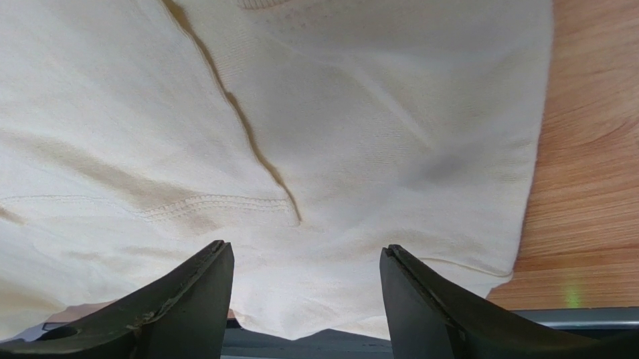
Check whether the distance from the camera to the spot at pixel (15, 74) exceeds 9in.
No.

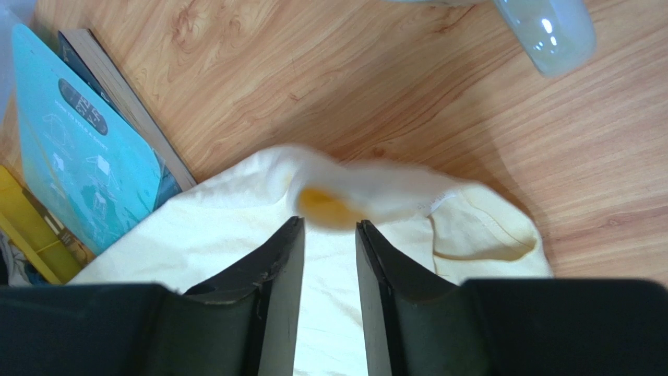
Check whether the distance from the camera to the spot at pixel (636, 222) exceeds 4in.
Yes.

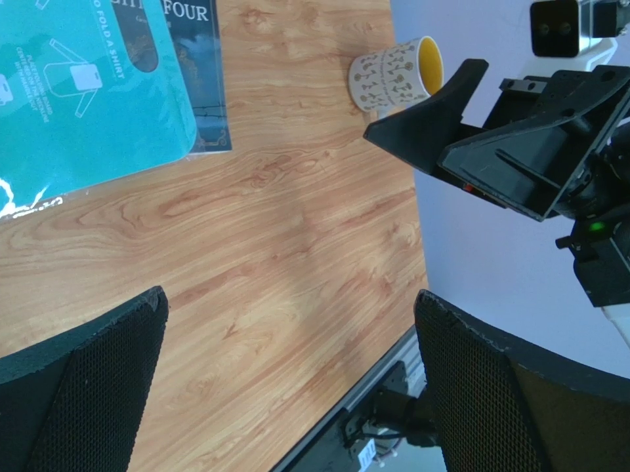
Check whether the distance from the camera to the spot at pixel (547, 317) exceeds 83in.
No.

